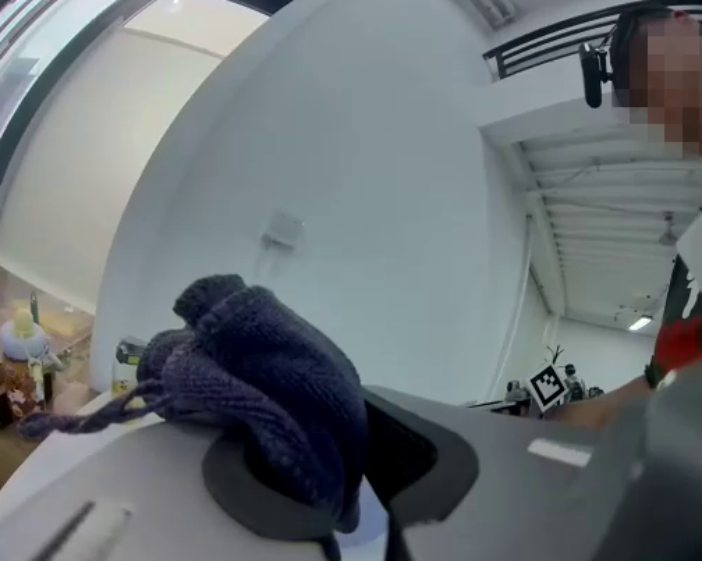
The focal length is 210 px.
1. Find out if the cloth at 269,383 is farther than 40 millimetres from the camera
Yes.
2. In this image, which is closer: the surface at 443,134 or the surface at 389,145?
The surface at 389,145.
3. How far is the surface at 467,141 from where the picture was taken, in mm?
Around 967 millimetres.
